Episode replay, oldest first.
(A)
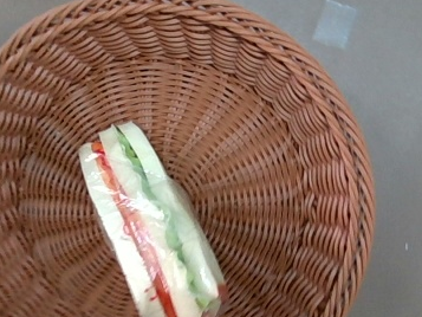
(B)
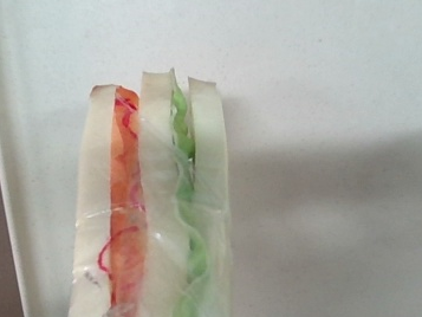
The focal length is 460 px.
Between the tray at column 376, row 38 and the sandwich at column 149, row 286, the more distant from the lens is the tray.
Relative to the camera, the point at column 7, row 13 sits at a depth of 8.3 inches.
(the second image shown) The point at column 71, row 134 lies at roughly 8.7 inches from the camera.
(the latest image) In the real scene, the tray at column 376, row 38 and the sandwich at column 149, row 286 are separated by 6.9 inches, point to point.
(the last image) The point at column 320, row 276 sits 9.3 inches from the camera.
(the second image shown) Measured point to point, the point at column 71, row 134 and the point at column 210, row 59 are 3.0 inches apart.
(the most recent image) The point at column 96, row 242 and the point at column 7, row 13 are 6.2 inches apart.
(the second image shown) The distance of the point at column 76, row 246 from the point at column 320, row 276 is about 6.6 inches.
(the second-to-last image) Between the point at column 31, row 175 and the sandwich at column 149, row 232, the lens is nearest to the sandwich at column 149, row 232.
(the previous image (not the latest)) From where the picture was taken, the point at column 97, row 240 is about 13.7 inches away.
